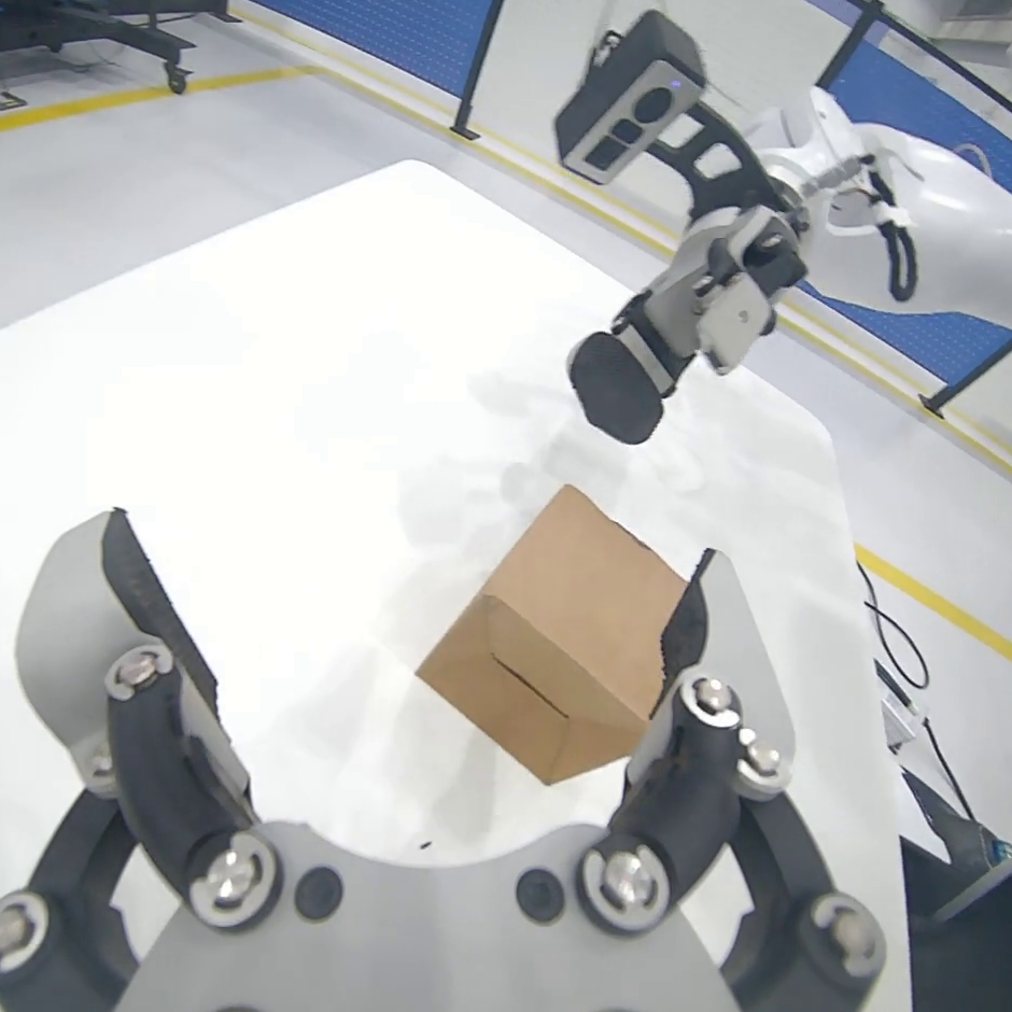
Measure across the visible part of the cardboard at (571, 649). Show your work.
True span ≈ 11.0 cm
Endpoints: (496, 742), (652, 551)
Span in pixels = sqrt((652 - 496)^2 + (742 - 551)^2) = 247 px
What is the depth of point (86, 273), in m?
1.190
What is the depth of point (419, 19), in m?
2.392
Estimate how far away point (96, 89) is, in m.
1.740
